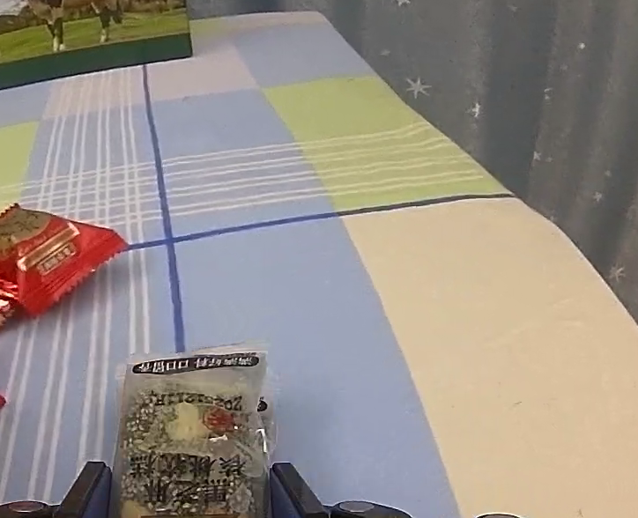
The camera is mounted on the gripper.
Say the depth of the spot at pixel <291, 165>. approx. 13.1 in
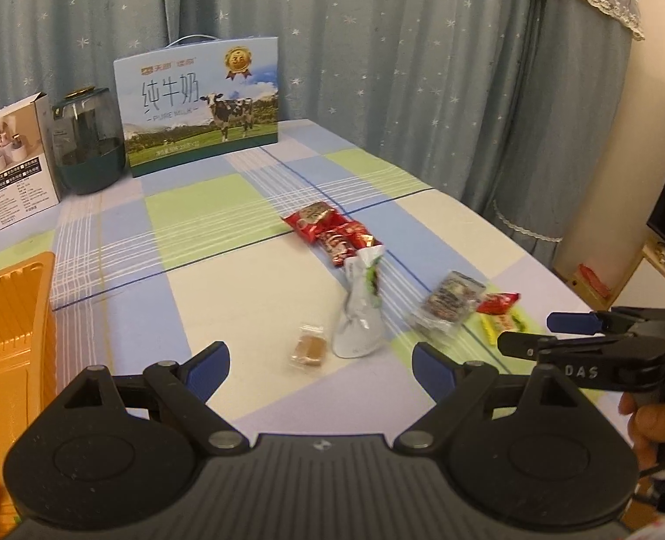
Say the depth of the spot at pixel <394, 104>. approx. 38.0 in
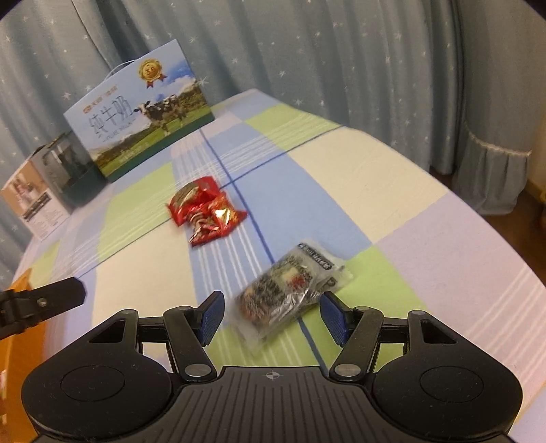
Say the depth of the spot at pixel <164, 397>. approx. 1.8 in
